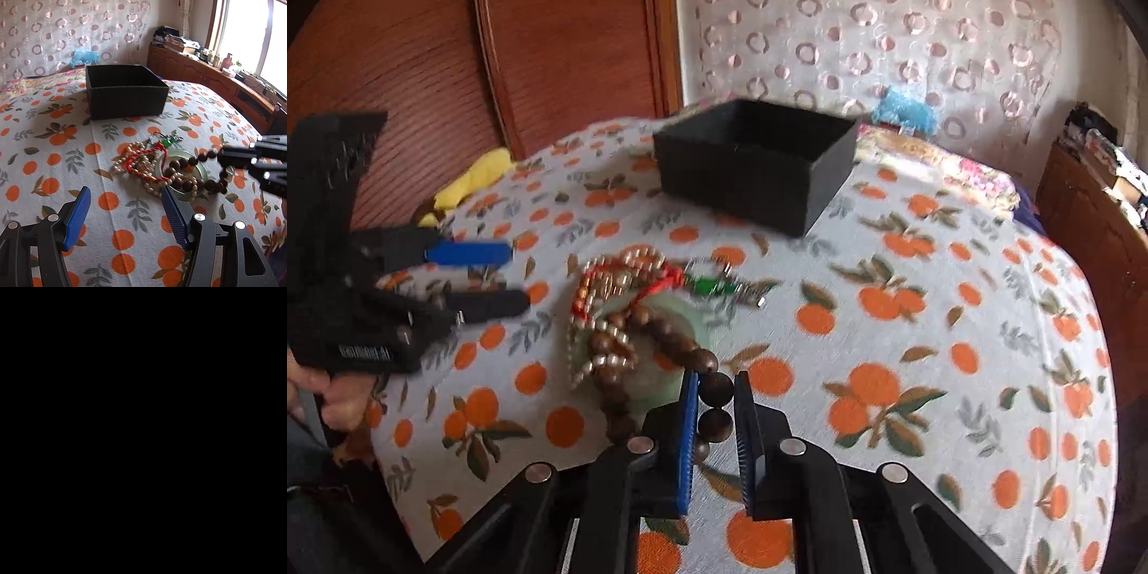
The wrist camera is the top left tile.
Of point 215,130 and the green pendant near 166,142, the camera is farther from point 215,130.
The distance between the lens and the black box near 127,104 is 8.7 in.
Between point 191,145 and point 38,44, the nearer to the camera turns out to be point 191,145.
As the crow flies, the black box near 127,104 to the green pendant near 166,142 is 3.3 in.
The estimated distance from point 37,192 to point 191,145 is 8.7 in.
Compared with point 153,196, point 95,116 is farther from the lens by 2.5 in.
The real-world distance between point 95,116 and point 38,44 is approximately 76.9 in.
Point 190,110 lies at roughly 12.1 in from the camera.
